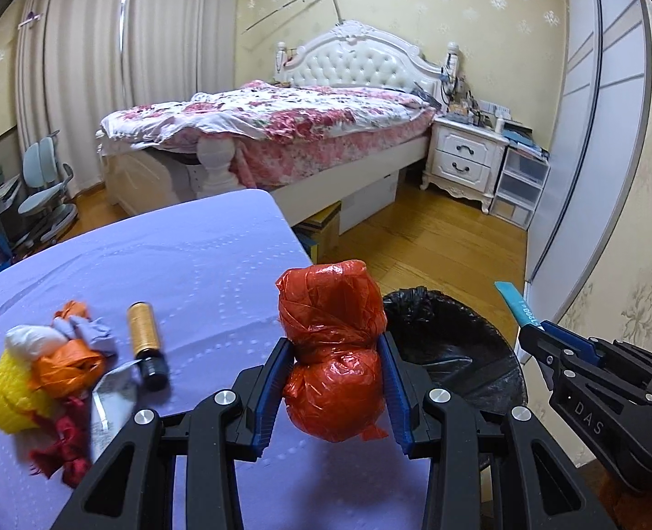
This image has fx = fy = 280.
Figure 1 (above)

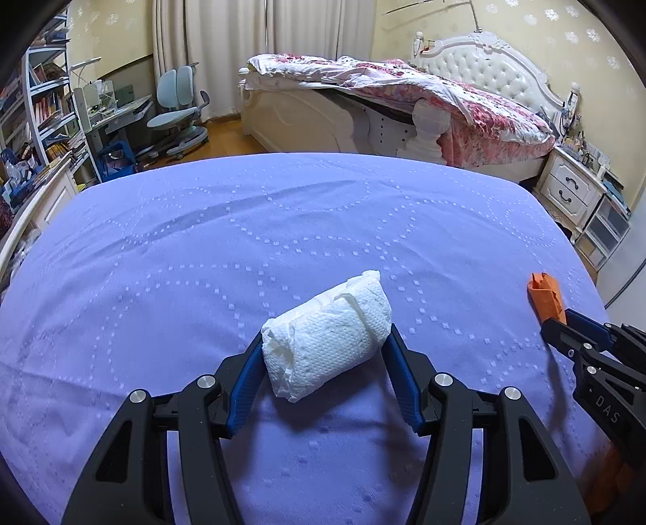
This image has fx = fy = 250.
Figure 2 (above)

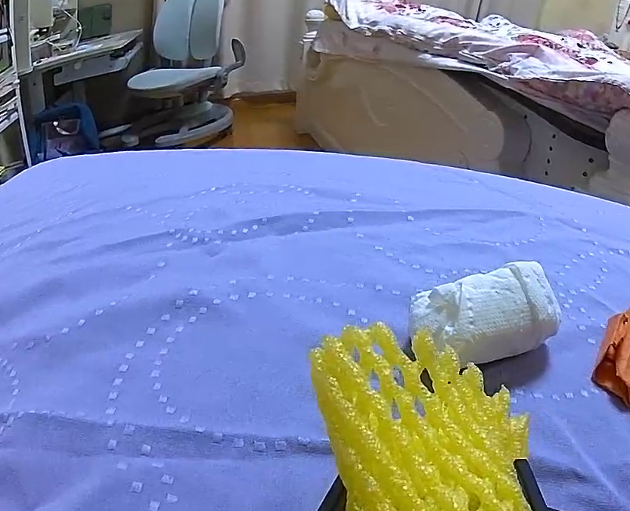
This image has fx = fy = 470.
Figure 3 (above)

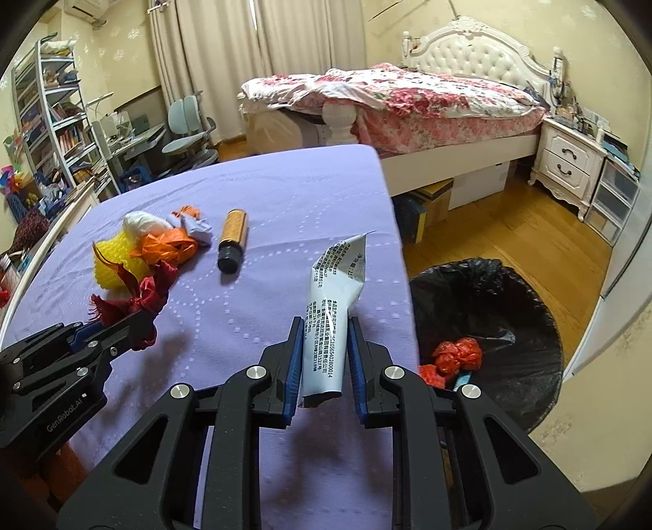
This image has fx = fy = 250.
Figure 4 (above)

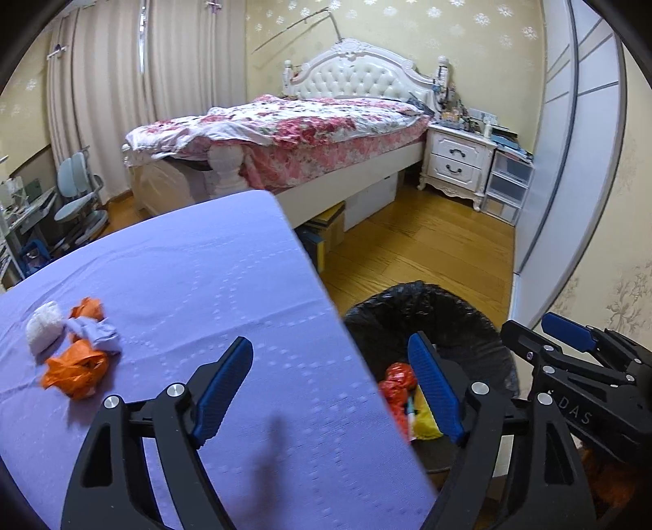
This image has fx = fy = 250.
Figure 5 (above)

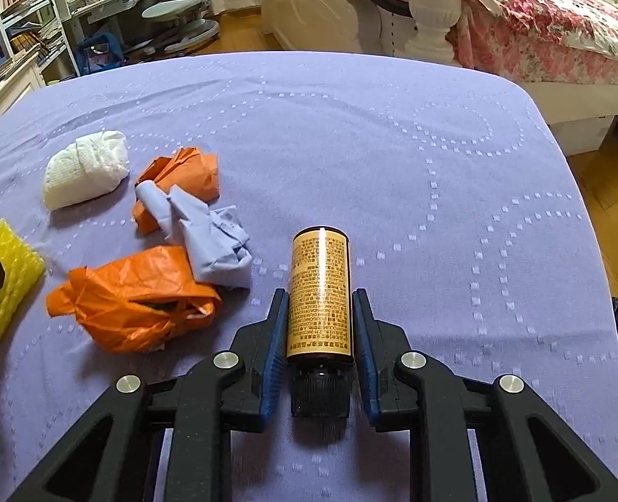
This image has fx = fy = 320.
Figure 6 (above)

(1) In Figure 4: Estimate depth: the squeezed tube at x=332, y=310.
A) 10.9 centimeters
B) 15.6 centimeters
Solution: A) 10.9 centimeters
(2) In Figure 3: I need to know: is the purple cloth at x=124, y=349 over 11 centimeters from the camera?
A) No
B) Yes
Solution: B) Yes
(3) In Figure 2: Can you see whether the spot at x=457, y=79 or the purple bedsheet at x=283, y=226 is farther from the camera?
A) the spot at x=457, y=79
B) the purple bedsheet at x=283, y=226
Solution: A) the spot at x=457, y=79
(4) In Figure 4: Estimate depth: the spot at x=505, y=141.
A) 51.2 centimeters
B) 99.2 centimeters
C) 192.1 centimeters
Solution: B) 99.2 centimeters
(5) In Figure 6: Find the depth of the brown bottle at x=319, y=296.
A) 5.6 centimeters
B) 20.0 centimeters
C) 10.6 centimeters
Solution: C) 10.6 centimeters
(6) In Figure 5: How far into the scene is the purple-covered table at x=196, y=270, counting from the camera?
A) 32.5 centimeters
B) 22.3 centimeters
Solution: B) 22.3 centimeters
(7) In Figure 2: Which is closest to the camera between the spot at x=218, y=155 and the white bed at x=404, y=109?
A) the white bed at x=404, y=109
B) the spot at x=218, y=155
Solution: A) the white bed at x=404, y=109
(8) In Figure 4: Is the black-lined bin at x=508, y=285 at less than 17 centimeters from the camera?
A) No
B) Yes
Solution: A) No
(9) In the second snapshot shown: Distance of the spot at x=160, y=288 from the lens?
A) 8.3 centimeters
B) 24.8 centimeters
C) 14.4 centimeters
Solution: C) 14.4 centimeters
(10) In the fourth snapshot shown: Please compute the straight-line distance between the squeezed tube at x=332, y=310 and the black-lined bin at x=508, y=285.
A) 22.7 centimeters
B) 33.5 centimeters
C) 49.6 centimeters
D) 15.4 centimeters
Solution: B) 33.5 centimeters
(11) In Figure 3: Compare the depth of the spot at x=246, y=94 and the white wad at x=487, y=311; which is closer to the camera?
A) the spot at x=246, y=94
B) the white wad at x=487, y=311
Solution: B) the white wad at x=487, y=311
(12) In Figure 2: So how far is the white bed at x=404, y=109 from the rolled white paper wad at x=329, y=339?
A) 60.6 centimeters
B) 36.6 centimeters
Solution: A) 60.6 centimeters
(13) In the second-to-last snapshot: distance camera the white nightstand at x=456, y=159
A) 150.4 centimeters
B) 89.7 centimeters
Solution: A) 150.4 centimeters
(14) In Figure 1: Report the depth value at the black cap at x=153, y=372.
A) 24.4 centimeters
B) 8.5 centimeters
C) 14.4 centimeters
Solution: C) 14.4 centimeters
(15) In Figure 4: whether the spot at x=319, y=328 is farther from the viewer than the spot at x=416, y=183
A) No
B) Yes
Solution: A) No
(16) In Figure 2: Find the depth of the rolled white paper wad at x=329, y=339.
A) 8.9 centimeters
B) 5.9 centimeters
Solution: A) 8.9 centimeters
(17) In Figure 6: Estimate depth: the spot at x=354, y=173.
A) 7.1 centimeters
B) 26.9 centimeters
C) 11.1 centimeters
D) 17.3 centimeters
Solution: D) 17.3 centimeters
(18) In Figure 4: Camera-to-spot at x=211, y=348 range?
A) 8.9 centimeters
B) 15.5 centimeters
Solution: B) 15.5 centimeters
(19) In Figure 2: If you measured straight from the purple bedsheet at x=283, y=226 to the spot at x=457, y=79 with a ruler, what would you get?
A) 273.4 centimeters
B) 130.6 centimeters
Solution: A) 273.4 centimeters
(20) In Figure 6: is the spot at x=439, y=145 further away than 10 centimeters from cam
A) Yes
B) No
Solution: A) Yes
